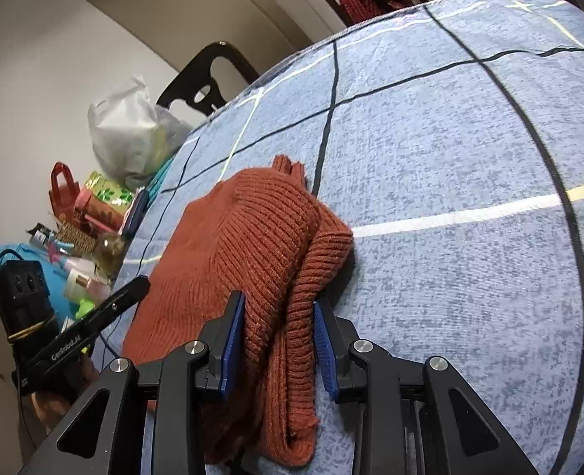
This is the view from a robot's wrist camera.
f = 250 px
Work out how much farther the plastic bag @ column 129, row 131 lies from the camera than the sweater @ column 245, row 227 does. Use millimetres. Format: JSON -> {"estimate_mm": 498}
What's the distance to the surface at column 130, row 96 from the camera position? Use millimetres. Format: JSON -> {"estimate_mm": 628}
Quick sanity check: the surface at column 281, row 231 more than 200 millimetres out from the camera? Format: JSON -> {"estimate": false}
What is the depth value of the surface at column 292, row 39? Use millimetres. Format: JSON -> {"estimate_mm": 774}
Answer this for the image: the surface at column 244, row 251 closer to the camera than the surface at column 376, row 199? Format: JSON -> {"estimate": true}
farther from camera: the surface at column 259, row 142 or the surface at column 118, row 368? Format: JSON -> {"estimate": "surface at column 259, row 142"}
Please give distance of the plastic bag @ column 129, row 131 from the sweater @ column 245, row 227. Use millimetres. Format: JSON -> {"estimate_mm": 768}
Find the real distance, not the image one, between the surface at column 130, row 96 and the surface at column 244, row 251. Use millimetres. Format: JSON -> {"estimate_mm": 864}
